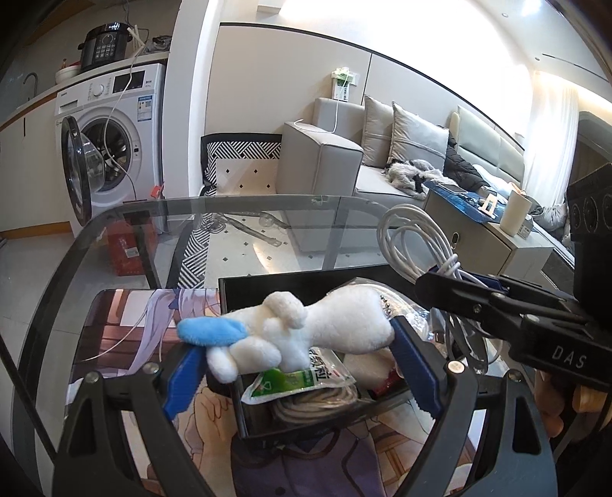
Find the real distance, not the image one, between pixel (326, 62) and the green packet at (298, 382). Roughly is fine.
1699 mm.
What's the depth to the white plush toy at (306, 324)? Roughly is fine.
99 mm.
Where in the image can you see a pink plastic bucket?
I can't tell, because I don't see any pink plastic bucket.
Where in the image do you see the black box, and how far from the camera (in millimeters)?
(230, 290), 177 mm
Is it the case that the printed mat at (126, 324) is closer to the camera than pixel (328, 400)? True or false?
False.
